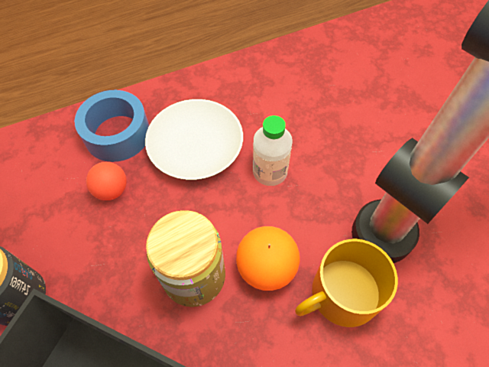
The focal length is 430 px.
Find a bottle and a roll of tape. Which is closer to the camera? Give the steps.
Bottle: at (271, 151), depth ~ 58.3 cm
Roll of tape: at (105, 112), depth ~ 70.7 cm
Compare the depths: 58.3 < 70.7
Closer: bottle
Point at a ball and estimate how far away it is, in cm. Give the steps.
Location: (106, 181)
Endpoints: (86, 181), (126, 181)
Apparent span = 126 - 86 = 40 px
Physical span ~ 5.4 cm
Distance from the camera = focal length * physical span / apparent span = 430 * 5.4 / 40 = 58.0 cm
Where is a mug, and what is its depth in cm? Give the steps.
Location: (351, 284)
Endpoints: (333, 323), (375, 245)
Apparent span = sqrt((375 - 333)**2 + (323 - 245)**2) = 89 px
Physical span ~ 11.4 cm
Distance from the camera = focal length * physical span / apparent span = 430 * 11.4 / 89 = 55.1 cm
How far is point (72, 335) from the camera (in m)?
0.550
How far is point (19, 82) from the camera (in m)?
1.678
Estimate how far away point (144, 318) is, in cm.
56.3
